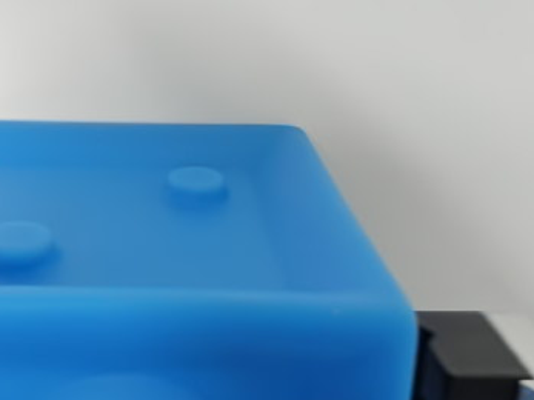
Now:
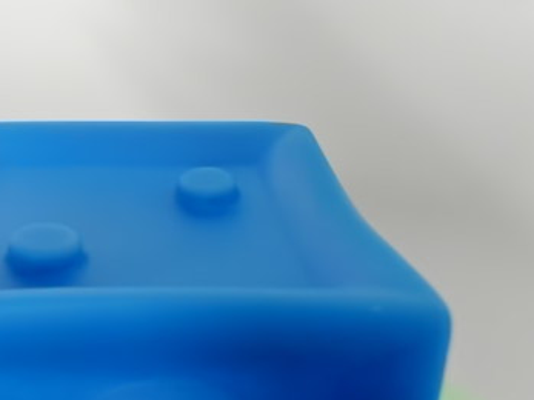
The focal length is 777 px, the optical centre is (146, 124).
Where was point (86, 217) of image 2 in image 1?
moved
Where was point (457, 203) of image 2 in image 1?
out of view
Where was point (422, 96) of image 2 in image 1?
out of view
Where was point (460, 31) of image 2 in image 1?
out of view
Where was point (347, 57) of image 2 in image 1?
out of view
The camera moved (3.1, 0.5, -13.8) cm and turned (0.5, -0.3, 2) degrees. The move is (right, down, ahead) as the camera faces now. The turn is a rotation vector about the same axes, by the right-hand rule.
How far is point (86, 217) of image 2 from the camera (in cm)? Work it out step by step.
Same point in image 1: it moved, so can't triangulate
Estimated depth ~ 8.9 cm
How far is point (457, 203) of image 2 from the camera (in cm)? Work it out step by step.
Same point in image 1: out of view, so can't triangulate
Estimated depth ~ 26.1 cm
